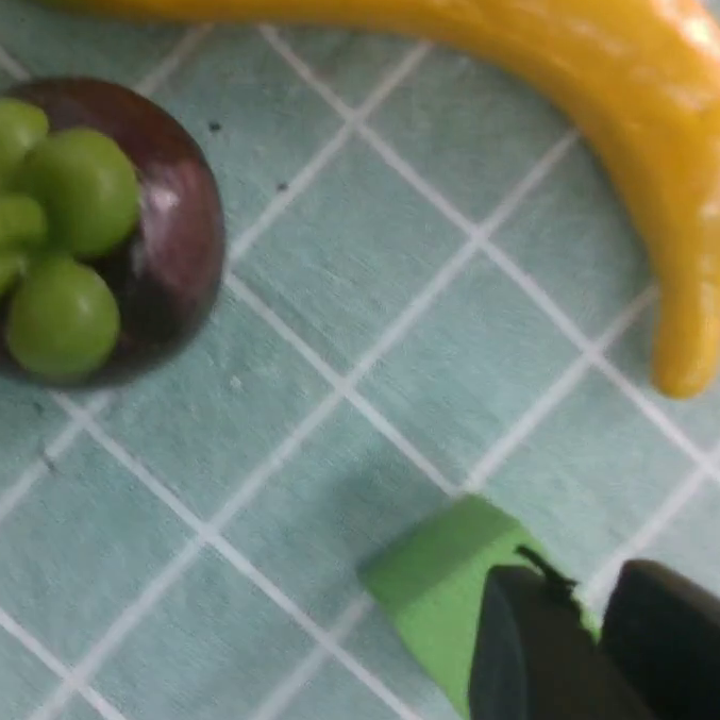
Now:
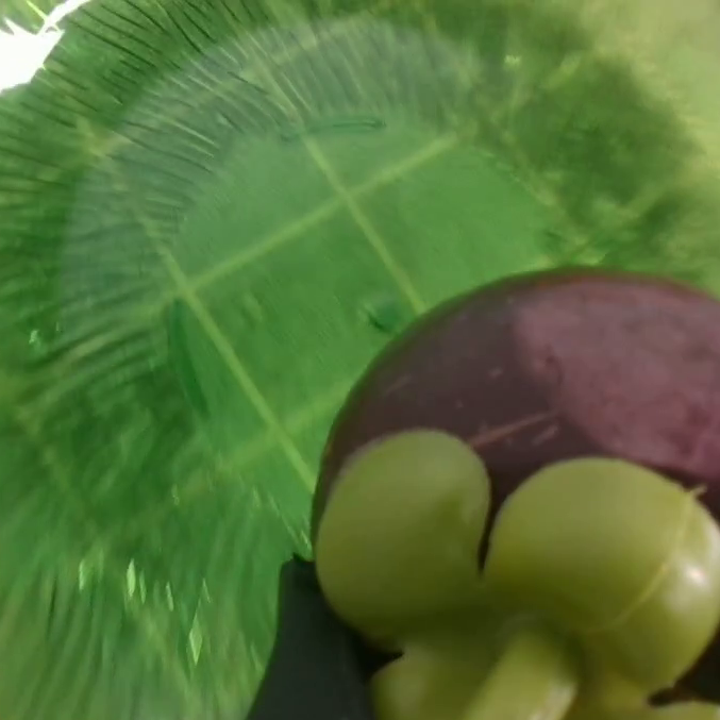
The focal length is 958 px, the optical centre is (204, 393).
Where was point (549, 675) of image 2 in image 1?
moved
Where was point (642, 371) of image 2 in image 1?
moved
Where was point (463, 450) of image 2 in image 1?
moved
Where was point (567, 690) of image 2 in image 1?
moved
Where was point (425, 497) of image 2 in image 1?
moved
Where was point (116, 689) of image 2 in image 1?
out of view
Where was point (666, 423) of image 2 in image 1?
moved
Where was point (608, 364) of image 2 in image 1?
moved
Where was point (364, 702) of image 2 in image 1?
on the gripper
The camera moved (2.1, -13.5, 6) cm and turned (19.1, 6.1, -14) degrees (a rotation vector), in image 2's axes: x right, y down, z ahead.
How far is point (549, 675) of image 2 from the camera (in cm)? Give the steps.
Match in image 1: it moved, so can't triangulate
Estimated depth ~ 8.2 cm
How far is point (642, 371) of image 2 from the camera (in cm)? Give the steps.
Match in image 1: it moved, so can't triangulate
Estimated depth ~ 9.4 cm
